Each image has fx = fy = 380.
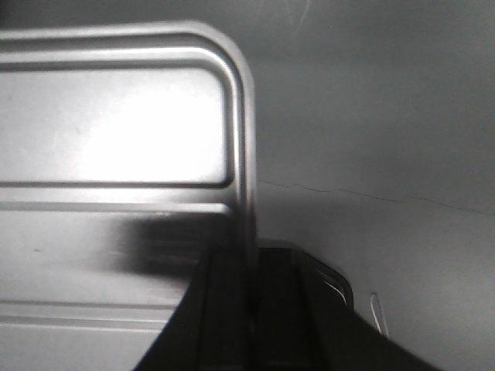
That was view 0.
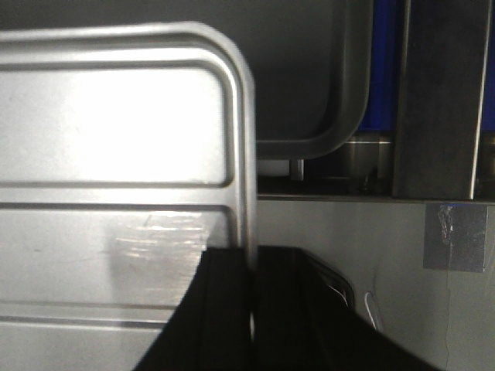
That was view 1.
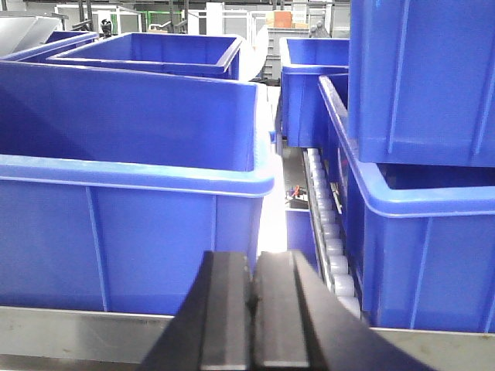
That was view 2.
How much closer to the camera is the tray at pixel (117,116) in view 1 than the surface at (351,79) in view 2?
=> 8.8 in
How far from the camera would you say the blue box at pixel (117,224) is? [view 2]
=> 12.9 in
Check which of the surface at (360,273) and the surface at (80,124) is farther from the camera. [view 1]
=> the surface at (360,273)
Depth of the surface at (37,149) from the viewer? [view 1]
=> 5.1 in
